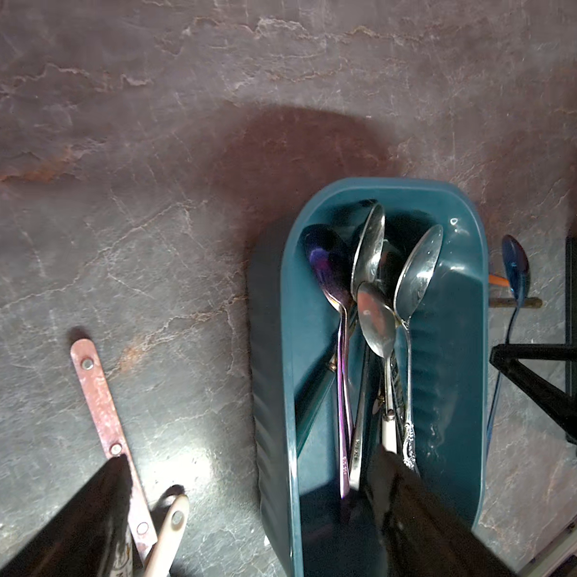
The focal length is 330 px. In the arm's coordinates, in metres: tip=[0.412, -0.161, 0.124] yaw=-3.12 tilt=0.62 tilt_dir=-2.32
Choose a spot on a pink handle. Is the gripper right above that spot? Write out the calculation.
Pink handle: pixel (104, 399)
Spot straight below the gripper: (169, 370)
Error right in the picture ≈ -0.036 m
Error up in the picture ≈ -0.008 m
Picture right, in the arm's axes = (cos(yaw), sin(yaw)) = (cos(-3.12), sin(-3.12)) = (-1.000, -0.022)
Picture up, in the arm's axes = (-sin(yaw), cos(yaw)) = (0.022, -1.000)
Move = error right * picture right + error up * picture up = -0.036 * (-1.000, -0.022) + (-0.008) * (0.022, -1.000) = (0.036, 0.009) m
Target = tip + move = (0.412, -0.161) + (0.036, 0.009) = (0.448, -0.152) m
Length of the move = sqrt(0.036^2 + 0.009^2) = 0.037 m
Lined up (within 0.02 m)? 0.037 >= 0.02, so no
